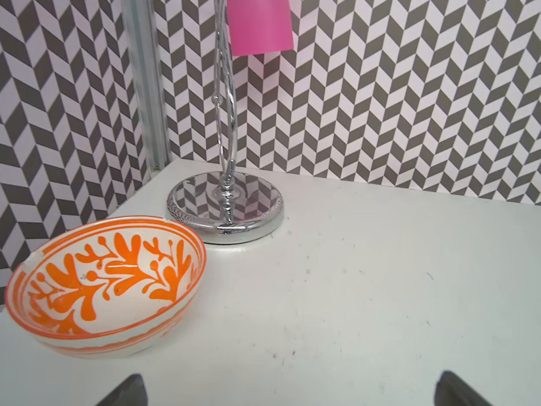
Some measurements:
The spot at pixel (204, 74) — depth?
The z-distance from the camera to the spot at pixel (204, 74) is 481 mm.
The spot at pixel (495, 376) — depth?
The z-distance from the camera to the spot at pixel (495, 376) is 216 mm.
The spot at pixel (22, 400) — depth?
The z-distance from the camera to the spot at pixel (22, 400) is 183 mm.
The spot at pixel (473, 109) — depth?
The z-distance from the camera to the spot at pixel (473, 109) is 450 mm.
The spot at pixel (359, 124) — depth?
The z-distance from the camera to the spot at pixel (359, 124) is 483 mm.
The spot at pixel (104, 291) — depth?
The z-distance from the camera to the spot at pixel (104, 291) is 253 mm.
